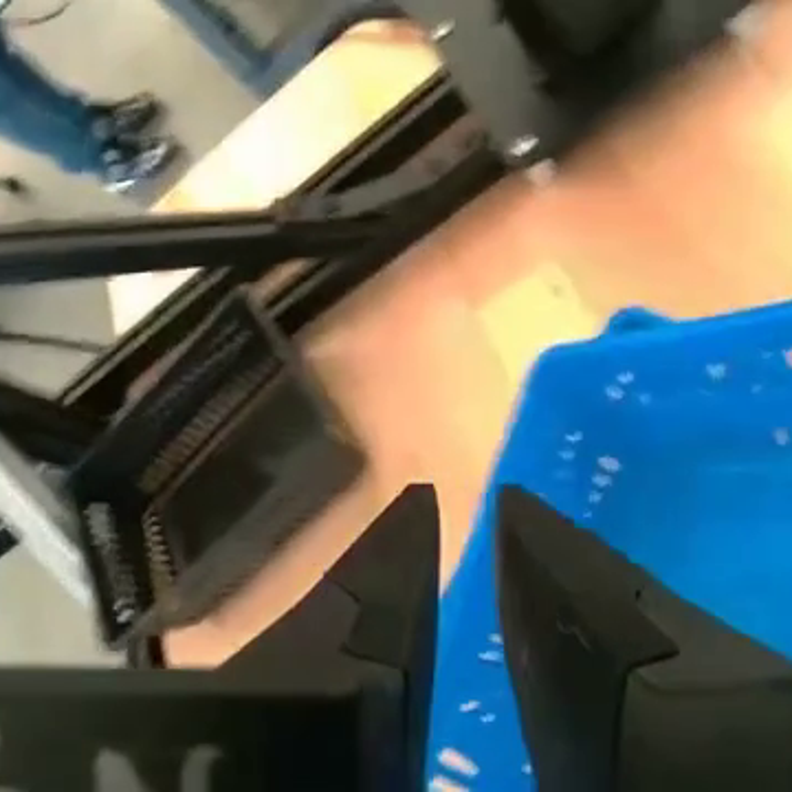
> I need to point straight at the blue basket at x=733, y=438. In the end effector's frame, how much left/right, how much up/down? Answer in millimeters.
100 to the right; 38 down
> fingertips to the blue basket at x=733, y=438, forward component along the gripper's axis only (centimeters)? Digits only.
11.5
